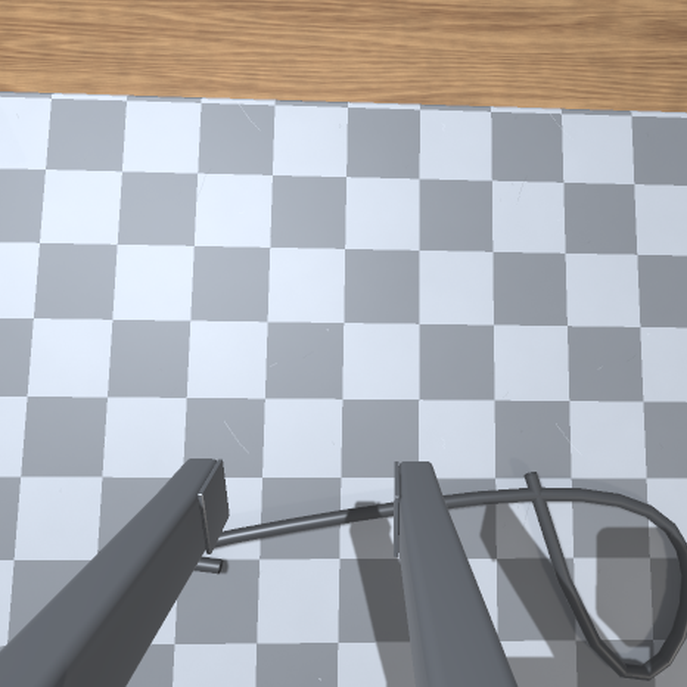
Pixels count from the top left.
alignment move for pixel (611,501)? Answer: 129 mm to the right, 68 mm down
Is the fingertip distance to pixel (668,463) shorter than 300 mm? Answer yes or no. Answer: yes
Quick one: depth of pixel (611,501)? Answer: ~232 mm
